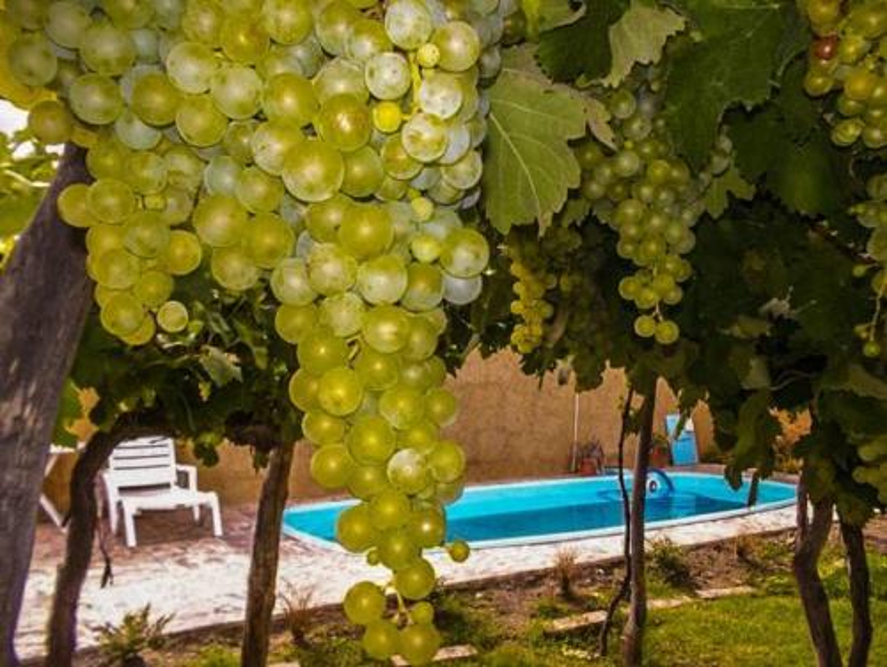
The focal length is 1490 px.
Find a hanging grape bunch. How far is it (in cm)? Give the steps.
Pixel: (644, 208)
Edge pixels: (623, 87), (667, 343)
Size in pixels = sqrt((667 - 623)^2 + (343 - 87)^2) = 260 px
Real size: about 22.0 cm
Distance = focal length * real size / size in pixels = 1490 * 22.0 / 260 = 126.1 cm
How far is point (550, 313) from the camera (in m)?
1.572
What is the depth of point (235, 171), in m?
1.020
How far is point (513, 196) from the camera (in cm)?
110.6
